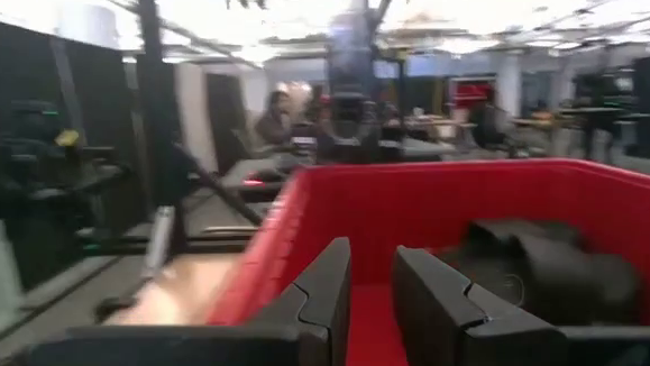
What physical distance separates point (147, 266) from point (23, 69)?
251.7 centimetres

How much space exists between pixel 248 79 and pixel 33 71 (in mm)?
2879

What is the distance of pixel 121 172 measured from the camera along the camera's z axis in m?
1.050

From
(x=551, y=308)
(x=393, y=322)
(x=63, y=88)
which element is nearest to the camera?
(x=551, y=308)

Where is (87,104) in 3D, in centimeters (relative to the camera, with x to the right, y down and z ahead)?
(-191.0, -62.6, 297.5)

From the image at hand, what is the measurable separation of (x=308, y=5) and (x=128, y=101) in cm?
259.7

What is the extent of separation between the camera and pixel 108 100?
3235 millimetres

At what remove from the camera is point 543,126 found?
520.7cm

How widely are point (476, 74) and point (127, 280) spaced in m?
5.958

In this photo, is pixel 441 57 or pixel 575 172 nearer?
pixel 575 172

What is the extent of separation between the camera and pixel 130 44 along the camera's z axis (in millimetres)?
3551

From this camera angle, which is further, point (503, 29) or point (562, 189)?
point (503, 29)

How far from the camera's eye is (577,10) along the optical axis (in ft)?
16.640

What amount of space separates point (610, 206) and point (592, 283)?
0.476 ft

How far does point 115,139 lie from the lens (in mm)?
3316

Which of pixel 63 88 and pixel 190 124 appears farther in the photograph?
pixel 190 124

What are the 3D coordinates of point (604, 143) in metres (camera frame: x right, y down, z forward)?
(3.535, -0.504, 4.477)

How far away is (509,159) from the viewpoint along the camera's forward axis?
551mm

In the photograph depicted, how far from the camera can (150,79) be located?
0.713 m

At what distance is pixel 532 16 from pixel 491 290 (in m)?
6.098

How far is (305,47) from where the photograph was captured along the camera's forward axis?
4.942m

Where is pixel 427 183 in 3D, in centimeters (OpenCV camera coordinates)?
(15.8, 0.1, 56.2)

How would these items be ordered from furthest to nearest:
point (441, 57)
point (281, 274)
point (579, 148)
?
point (441, 57), point (579, 148), point (281, 274)
